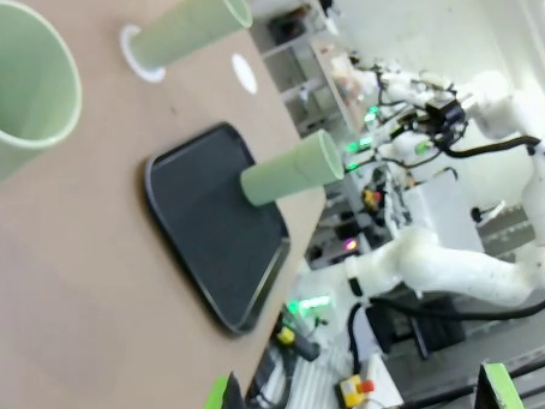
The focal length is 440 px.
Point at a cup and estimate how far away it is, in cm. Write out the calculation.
Pixel: (312, 163)
Edge pixels: (246, 197), (337, 151)
Apparent size = sqrt((337 - 246)^2 + (197 - 151)^2) = 102 px
Physical size ≈ 17.3 cm
Depth = focal length * physical size / apparent size = 440 * 17.3 / 102 = 74.6 cm
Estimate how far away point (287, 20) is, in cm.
450.0
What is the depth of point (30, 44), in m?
0.189
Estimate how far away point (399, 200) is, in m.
2.869
